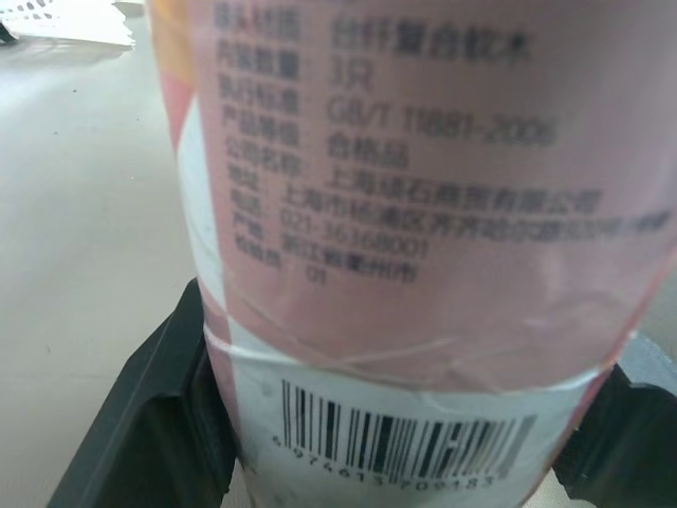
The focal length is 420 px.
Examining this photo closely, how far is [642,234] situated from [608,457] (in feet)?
0.13

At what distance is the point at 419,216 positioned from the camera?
39mm

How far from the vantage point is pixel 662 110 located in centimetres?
3.6

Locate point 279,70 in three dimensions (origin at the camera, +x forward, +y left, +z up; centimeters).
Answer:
(3.6, 0.5, 1.6)

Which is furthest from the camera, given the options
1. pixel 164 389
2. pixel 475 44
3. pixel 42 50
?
pixel 42 50

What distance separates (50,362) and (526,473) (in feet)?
0.34

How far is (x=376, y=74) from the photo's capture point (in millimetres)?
34

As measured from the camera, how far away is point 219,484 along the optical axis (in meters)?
0.07

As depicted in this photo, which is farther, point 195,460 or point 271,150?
point 195,460

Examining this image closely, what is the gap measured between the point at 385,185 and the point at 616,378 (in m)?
0.05

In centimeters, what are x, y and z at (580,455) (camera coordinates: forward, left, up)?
(6.3, -3.7, -3.1)

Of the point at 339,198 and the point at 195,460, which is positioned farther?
the point at 195,460

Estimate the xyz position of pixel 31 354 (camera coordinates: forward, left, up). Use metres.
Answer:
(0.099, 0.075, -0.024)

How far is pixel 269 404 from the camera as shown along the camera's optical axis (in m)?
0.05

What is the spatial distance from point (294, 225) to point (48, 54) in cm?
30.4

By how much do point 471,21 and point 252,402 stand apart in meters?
0.05

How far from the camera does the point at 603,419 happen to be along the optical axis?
0.06 metres

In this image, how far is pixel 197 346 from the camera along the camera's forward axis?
0.202ft

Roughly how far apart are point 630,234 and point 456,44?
26 millimetres

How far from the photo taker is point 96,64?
254 mm

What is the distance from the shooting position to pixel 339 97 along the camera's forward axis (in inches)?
1.41

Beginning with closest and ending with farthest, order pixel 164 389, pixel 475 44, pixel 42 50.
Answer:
pixel 475 44 → pixel 164 389 → pixel 42 50

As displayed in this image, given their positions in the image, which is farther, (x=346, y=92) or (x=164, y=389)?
(x=164, y=389)
